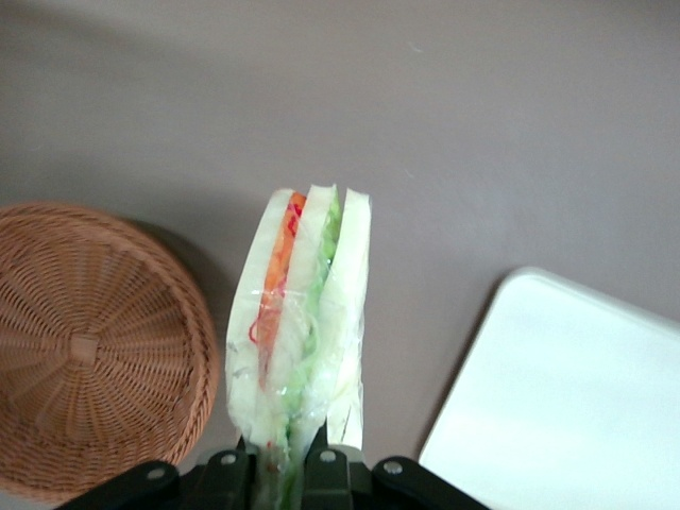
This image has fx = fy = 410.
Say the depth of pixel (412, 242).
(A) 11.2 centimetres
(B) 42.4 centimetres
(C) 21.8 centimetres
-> (B) 42.4 centimetres
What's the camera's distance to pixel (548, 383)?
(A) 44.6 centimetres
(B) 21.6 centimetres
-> (A) 44.6 centimetres
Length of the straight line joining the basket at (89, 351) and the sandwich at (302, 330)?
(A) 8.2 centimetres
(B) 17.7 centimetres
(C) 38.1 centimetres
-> (C) 38.1 centimetres
